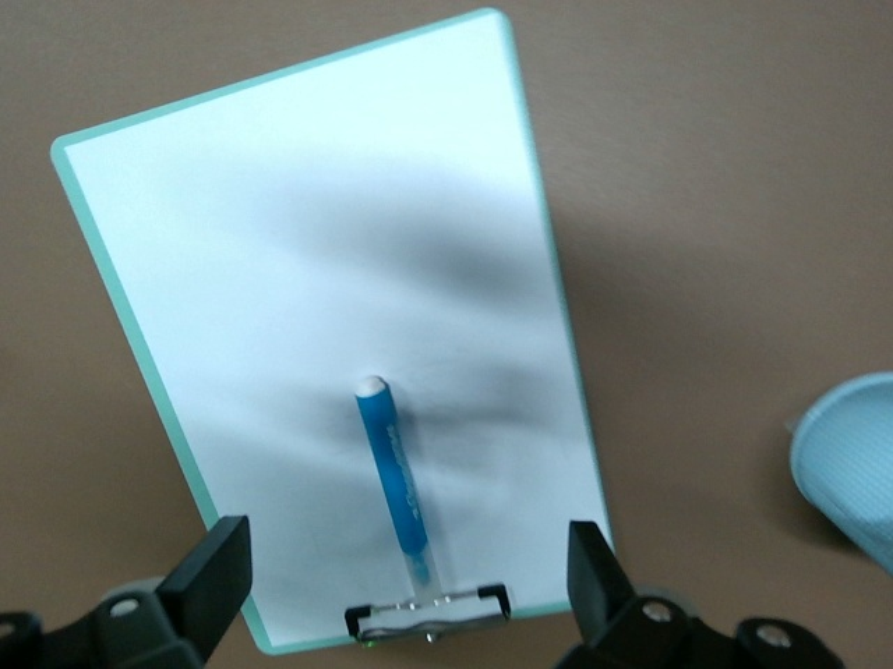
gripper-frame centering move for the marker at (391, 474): 18 mm left; 24 mm down.
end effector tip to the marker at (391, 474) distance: 114 mm.
